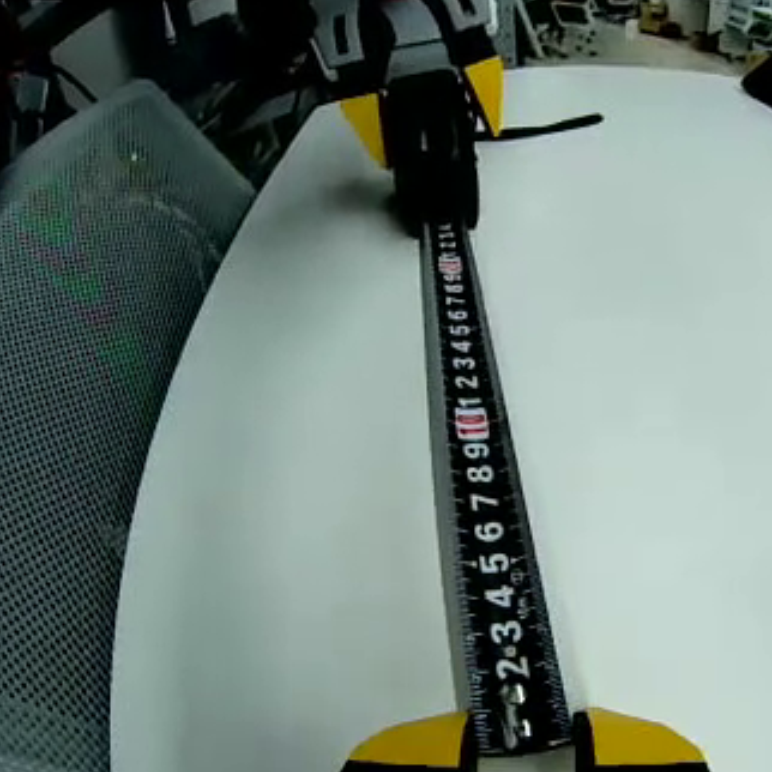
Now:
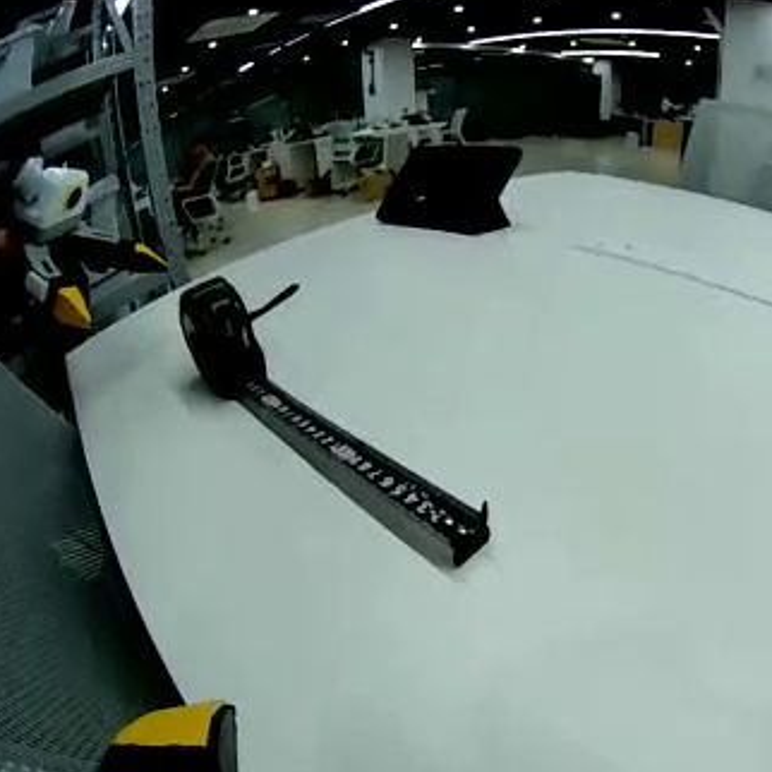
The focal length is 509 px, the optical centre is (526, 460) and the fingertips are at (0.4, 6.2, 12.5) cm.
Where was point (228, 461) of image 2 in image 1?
[367, 315]
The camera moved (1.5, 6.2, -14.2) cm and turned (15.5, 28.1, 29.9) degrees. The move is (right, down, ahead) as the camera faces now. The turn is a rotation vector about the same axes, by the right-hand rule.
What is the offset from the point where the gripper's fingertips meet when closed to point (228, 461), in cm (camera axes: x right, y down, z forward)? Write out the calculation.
Same point in image 1: (367, 315)
Lens distortion: noticeable, but triangulation still works here
With the camera's turn undone = (367, 315) rotated by (-15.5, -28.1, -29.9) degrees = (-11, 640)
Disparity in x = -11 - 228 = -239 px
Pixels from centre = -11 - 526 = -537 px
Depth = (focal length * move right - pixels from centre * move ahead) / disparity = (509 * 1.5 - (-537) * (-14.2)) / (-239) = (763.5 - 7625.4) / (-239) = -6861.9 / (-239) = 28.7 cm
Right of the camera ~ -19.1 cm
Down from the camera ~ 0.1 cm
From the fingertips = (right, down, depth) - fingertips = (-19.1, 0.1, 28.7) - (0.4, 6.2, 12.5) = (-19.5, -6.1, 16.2) cm
Is that point where the fingertips would close? no
